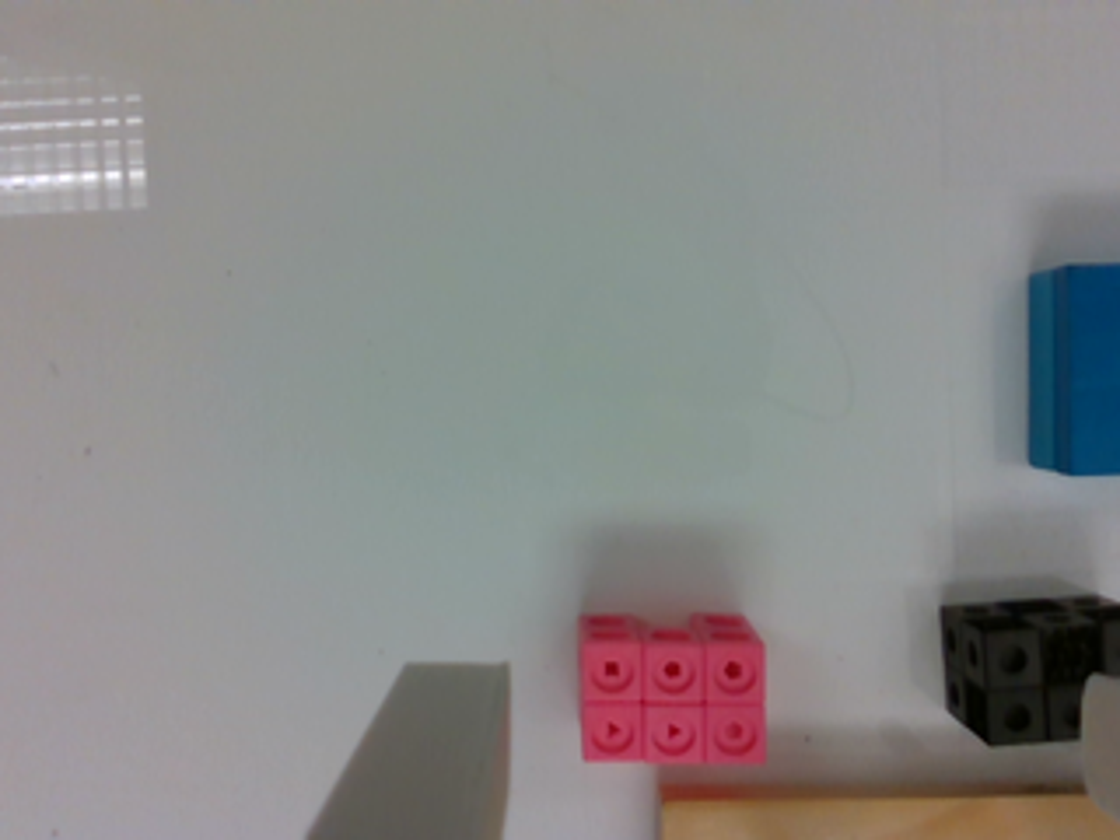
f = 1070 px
* **depth of the pink block at 607,638:** 34.6cm
* **the pink block at 607,638 grasp width:** 1.9cm
